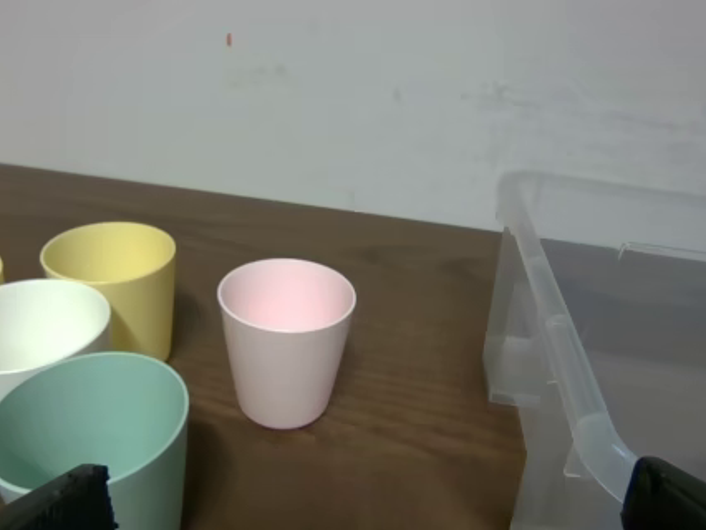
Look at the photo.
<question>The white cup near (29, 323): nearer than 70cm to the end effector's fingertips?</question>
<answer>Yes.</answer>
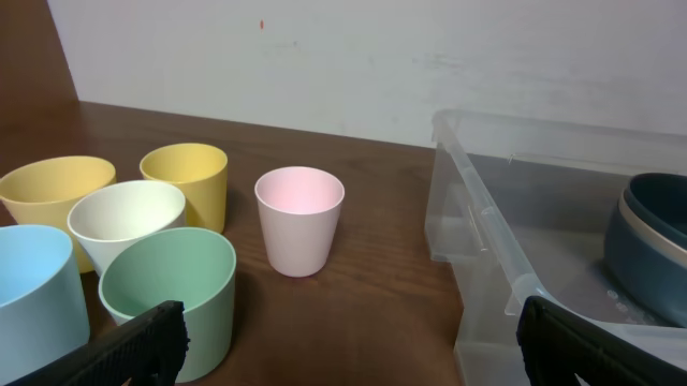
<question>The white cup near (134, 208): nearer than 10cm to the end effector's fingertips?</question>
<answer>No.</answer>
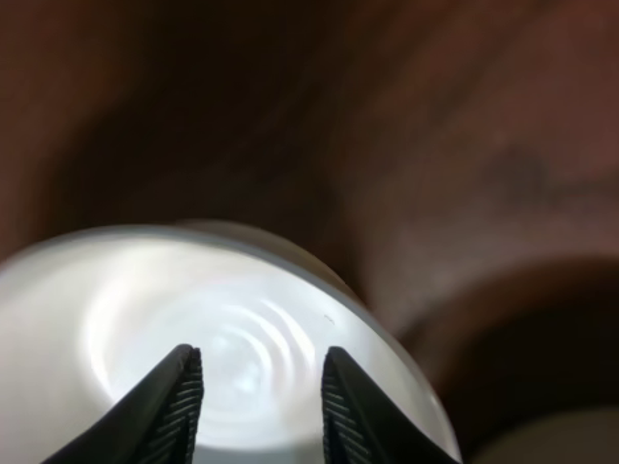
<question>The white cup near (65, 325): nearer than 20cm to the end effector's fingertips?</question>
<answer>Yes.</answer>
